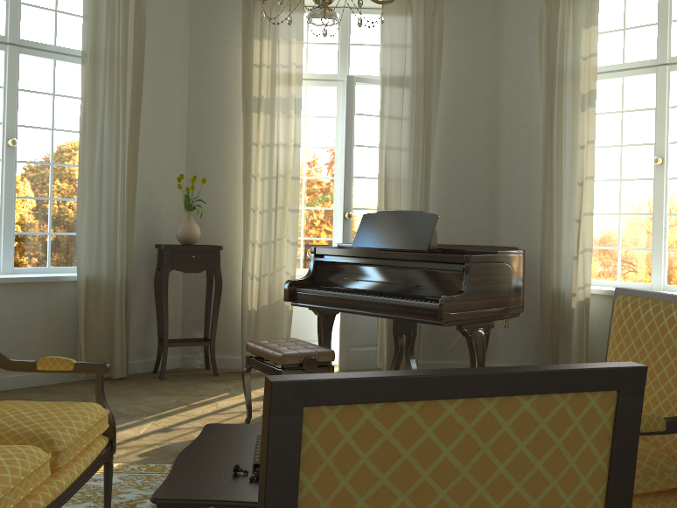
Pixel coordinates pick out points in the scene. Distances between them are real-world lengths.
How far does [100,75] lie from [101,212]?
1.10 meters

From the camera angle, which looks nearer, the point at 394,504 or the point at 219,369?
the point at 394,504

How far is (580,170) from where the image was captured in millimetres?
6101

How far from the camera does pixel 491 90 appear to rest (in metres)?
6.99

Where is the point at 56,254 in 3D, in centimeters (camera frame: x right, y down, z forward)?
(-236, 0, 663)

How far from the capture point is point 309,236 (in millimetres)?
7391

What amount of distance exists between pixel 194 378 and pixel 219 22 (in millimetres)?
3176

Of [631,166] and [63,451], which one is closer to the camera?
[63,451]

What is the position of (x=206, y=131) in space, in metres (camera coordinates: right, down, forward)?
(-1.19, -1.11, 7.06)

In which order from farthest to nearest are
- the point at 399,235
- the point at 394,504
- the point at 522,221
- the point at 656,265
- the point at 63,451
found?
the point at 522,221
the point at 656,265
the point at 399,235
the point at 63,451
the point at 394,504

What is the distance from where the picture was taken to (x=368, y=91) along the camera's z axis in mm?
7118

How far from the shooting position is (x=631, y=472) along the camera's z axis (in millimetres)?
1357

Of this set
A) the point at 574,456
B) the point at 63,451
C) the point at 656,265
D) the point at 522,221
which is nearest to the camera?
the point at 574,456

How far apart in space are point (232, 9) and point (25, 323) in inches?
127

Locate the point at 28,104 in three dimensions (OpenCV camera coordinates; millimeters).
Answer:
(-2524, -1222, 6396)

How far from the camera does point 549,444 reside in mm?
1307

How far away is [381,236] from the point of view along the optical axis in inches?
216

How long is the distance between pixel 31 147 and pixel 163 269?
4.78ft

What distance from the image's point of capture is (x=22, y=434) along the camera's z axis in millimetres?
2793

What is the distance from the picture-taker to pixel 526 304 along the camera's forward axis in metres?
6.78

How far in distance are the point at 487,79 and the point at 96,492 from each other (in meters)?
4.89

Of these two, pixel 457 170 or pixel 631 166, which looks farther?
pixel 457 170

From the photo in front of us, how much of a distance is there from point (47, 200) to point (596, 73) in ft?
15.2
